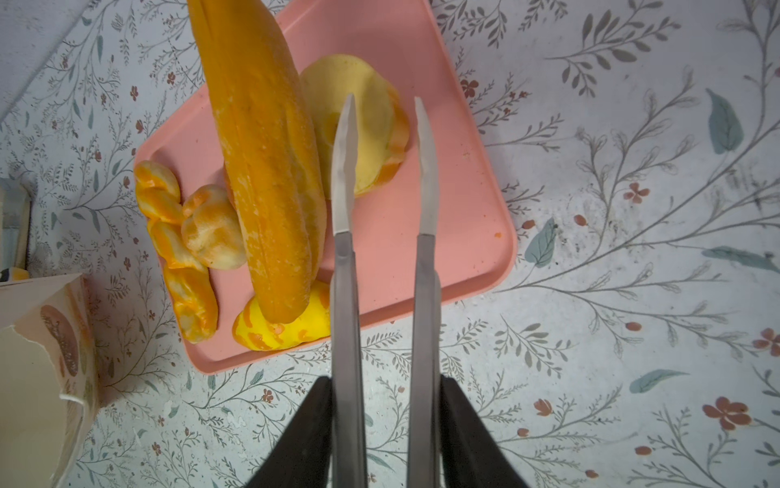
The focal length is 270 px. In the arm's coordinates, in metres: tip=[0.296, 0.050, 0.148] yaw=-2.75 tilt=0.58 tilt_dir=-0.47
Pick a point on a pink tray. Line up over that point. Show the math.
Pink tray: at (383, 31)
Where the gripper would land: (384, 393)
Gap right in the image ≈ -0.052 m
Gap up in the image ≈ 0.200 m
Image right, in the arm's axes = (cos(yaw), sin(yaw)) = (cos(-2.75), sin(-2.75)) = (-0.924, -0.382)
Image up, in the arm's axes = (-sin(yaw), cos(yaw)) = (0.382, -0.924)
Move = gap right × image right + gap up × image up = -0.052 × (-0.924, -0.382) + 0.200 × (0.382, -0.924) = (0.124, -0.165) m
New position = tip + move = (0.296, 0.050) + (0.124, -0.165) = (0.420, -0.115) m
Distance to move = √(0.124² + (-0.165)²) = 0.206 m
Lined up already (within 0.02 m)? 0.206 ≥ 0.02, so no
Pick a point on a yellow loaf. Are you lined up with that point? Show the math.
Yellow loaf: at (258, 105)
Where the gripper would land: (384, 393)
Gap right in the image ≈ -0.068 m
Gap up in the image ≈ 0.107 m
Image right, in the arm's axes = (cos(yaw), sin(yaw)) = (cos(-2.75), sin(-2.75)) = (-0.924, -0.382)
Image up, in the arm's axes = (-sin(yaw), cos(yaw)) = (0.382, -0.924)
Move = gap right × image right + gap up × image up = -0.068 × (-0.924, -0.382) + 0.107 × (0.382, -0.924) = (0.104, -0.073) m
New position = tip + move = (0.296, 0.050) + (0.104, -0.073) = (0.400, -0.023) m
Distance to move = √(0.104² + (-0.073)²) = 0.127 m
Lined up (within 0.02 m)? 0.127 ≥ 0.02, so no
